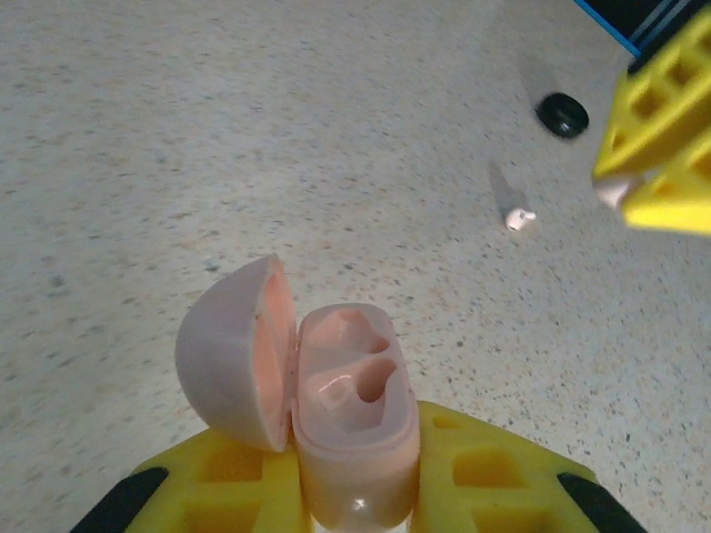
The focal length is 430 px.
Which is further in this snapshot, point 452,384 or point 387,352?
point 452,384

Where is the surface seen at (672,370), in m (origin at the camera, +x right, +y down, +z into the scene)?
(0.210, 0.069, 0.283)

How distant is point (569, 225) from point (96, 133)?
1.056 ft

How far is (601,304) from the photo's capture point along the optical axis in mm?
294

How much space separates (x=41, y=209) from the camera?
20.0cm

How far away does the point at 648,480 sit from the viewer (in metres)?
0.231

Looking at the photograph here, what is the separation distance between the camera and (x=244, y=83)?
292 millimetres

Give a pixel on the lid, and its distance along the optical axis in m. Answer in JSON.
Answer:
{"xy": [233, 355], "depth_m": 0.059}

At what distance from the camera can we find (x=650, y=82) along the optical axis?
146 mm

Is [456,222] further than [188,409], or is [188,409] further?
[456,222]

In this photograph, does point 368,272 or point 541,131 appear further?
point 541,131

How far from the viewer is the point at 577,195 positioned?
35.4cm

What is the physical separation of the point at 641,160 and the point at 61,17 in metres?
0.330

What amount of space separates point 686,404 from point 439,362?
0.570ft

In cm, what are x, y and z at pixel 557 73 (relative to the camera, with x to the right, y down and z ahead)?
(22.2, -21.1, 47.1)

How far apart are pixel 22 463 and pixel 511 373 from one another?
0.727 feet

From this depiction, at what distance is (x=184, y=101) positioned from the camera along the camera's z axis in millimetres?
266

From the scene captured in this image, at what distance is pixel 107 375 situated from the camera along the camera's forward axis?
17.3cm

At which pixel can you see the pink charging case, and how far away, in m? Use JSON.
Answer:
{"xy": [356, 411], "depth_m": 0.074}
